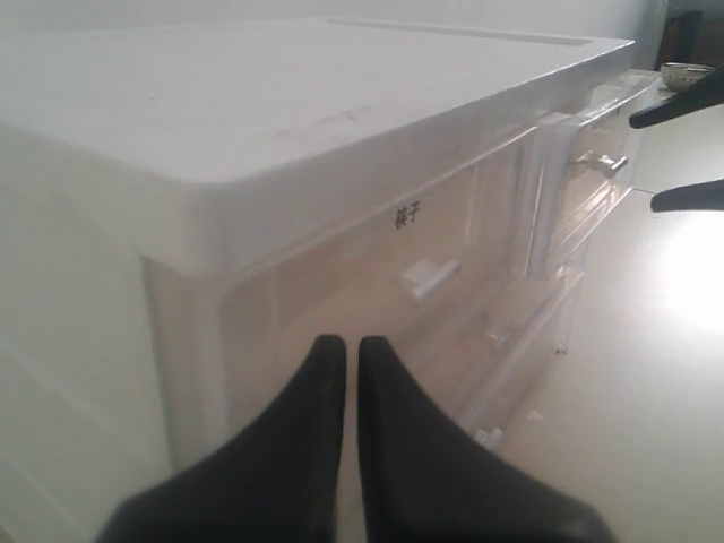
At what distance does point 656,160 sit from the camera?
90.8cm

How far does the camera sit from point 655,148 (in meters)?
0.967

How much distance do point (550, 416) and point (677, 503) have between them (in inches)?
3.41

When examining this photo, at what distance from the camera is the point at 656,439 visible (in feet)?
1.203

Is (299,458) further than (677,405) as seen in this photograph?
No

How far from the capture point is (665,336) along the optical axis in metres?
0.468

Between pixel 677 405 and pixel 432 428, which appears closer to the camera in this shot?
pixel 432 428

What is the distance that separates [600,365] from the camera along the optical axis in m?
0.434

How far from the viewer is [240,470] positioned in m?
0.066

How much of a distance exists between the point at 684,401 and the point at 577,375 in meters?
0.071

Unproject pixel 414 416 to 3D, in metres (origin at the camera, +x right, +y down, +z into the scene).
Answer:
(0.008, 0.024, 0.079)

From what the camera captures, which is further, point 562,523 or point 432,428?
point 432,428

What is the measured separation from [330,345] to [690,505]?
314 millimetres

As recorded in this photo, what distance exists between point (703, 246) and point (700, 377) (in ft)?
0.836

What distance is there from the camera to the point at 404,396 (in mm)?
87

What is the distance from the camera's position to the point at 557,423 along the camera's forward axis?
38.0cm

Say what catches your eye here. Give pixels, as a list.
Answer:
- small bowl [687,75]
- cabinet [341,102]

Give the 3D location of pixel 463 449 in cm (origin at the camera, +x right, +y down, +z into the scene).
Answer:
(1.3, 2.5, 7.0)
